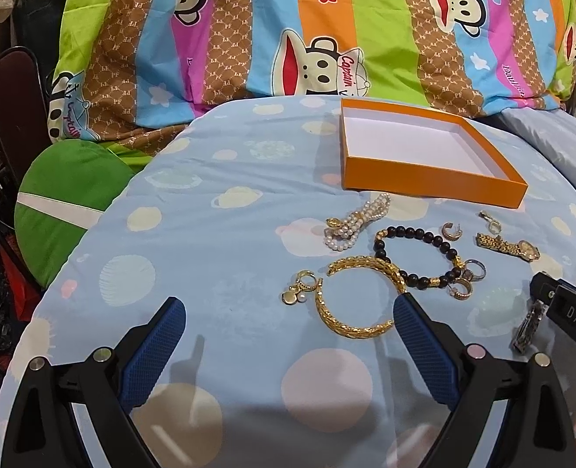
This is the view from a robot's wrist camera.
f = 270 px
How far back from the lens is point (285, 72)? 500 millimetres
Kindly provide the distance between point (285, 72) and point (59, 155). 484 millimetres
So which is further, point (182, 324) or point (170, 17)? point (170, 17)
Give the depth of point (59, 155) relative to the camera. 337 millimetres
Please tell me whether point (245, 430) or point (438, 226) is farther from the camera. point (438, 226)
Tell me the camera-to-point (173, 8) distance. 388 millimetres
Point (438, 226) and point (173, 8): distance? 634 millimetres
